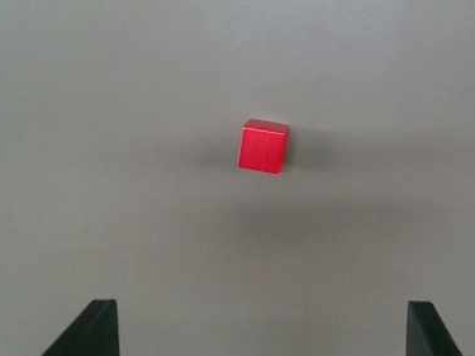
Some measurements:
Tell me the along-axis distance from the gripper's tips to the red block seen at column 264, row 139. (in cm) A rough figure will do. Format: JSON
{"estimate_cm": 38}
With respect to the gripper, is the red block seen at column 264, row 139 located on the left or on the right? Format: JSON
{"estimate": "left"}
